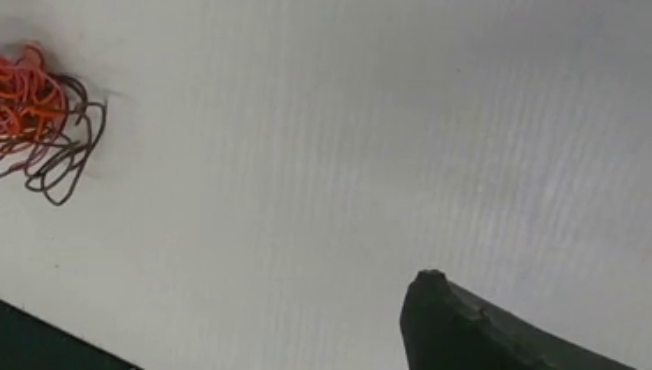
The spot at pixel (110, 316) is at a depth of 393 mm.
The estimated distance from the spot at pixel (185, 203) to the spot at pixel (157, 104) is 47 mm.
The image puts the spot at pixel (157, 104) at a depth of 336 mm.
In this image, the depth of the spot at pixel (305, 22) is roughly 295 mm.
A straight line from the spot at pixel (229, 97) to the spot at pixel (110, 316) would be 150 mm long.
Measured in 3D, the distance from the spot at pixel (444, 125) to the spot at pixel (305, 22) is 65 mm.
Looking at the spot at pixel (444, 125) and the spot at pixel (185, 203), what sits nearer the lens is the spot at pixel (444, 125).
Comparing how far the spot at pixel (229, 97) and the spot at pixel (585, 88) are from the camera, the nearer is the spot at pixel (585, 88).
